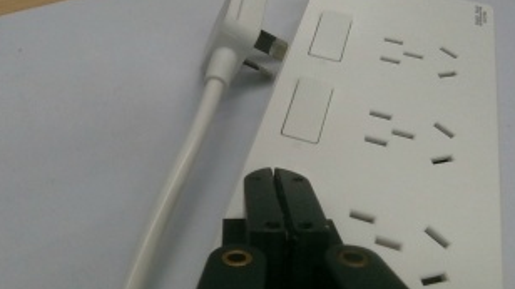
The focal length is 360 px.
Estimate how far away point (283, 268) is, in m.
0.079
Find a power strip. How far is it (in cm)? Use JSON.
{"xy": [380, 124], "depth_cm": 13.4}
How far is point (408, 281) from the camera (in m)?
0.106
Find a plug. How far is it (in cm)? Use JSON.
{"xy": [236, 37], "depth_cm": 15.1}
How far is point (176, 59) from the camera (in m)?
0.186
